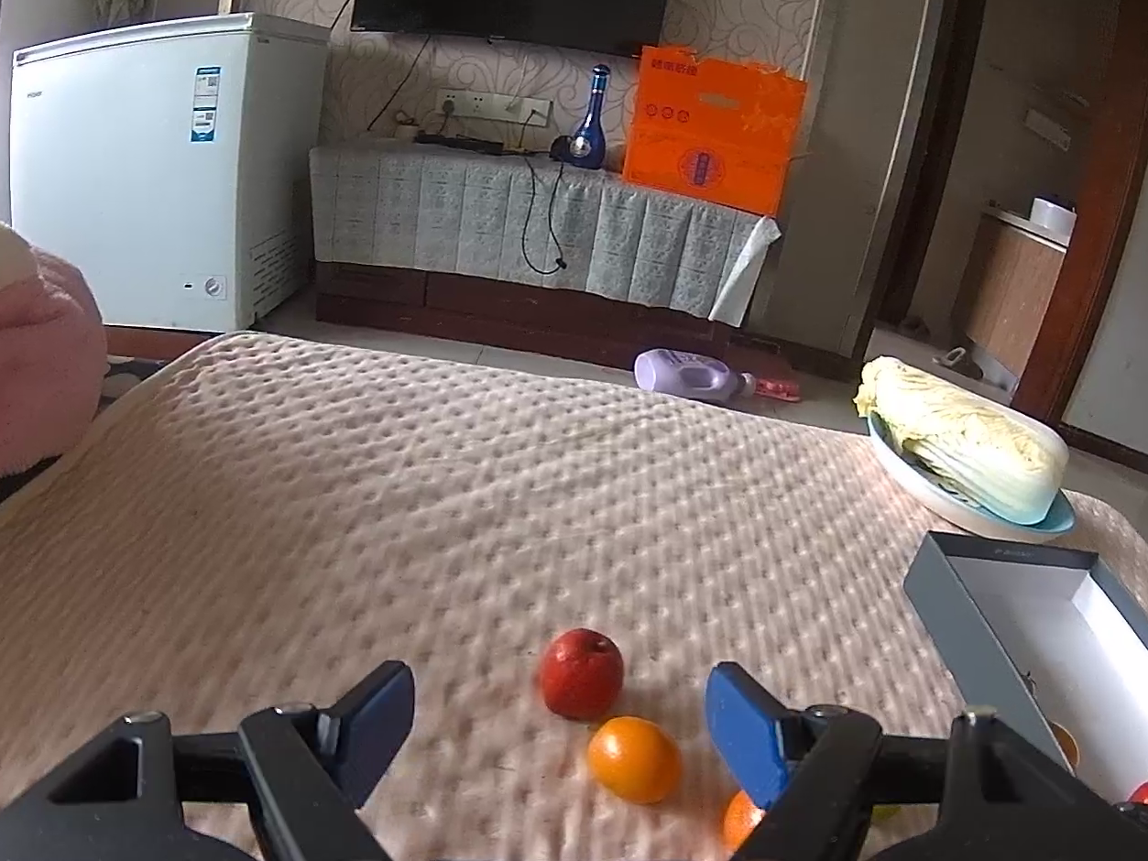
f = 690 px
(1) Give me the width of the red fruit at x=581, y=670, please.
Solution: 3.3cm
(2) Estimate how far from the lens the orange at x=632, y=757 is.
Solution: 22.9cm
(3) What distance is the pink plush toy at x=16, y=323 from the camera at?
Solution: 27.4cm
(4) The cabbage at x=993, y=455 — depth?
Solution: 45.4cm
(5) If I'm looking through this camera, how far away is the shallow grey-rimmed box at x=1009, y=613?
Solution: 36.8cm
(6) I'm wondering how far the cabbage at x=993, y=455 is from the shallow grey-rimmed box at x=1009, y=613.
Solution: 14.7cm
